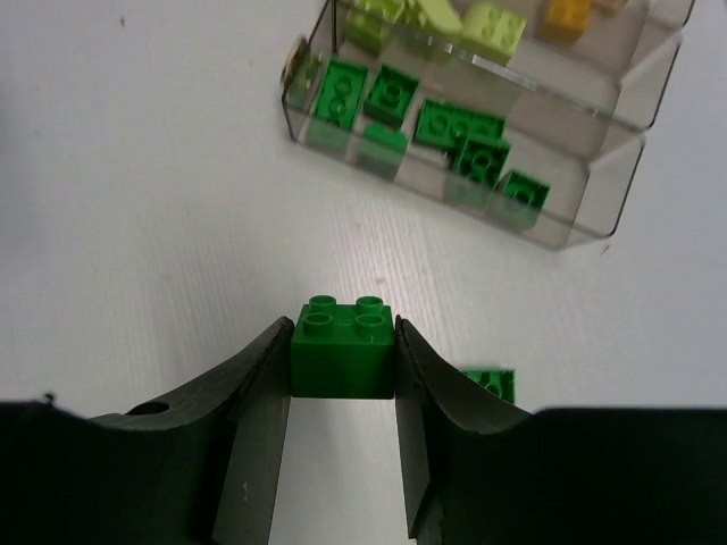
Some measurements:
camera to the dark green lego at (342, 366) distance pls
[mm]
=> Roughly 132 millimeters
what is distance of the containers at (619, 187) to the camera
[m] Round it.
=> Roughly 0.29 meters
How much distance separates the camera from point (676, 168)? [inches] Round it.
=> Roughly 14 inches
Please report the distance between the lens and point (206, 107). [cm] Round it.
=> Roughly 33 centimeters
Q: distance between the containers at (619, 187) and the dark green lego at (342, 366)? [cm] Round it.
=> Roughly 25 centimeters
